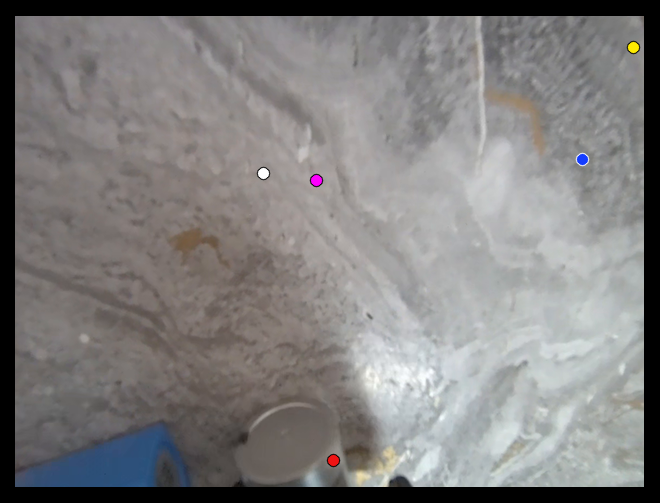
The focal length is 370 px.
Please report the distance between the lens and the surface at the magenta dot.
75 mm.
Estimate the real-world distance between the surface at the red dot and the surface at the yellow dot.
105 mm.
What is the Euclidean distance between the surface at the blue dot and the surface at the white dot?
73 mm.
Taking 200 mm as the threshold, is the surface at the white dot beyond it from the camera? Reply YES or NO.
NO.
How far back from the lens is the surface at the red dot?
74 mm.
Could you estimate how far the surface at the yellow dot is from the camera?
84 mm.
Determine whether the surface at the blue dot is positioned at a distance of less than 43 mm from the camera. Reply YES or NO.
NO.
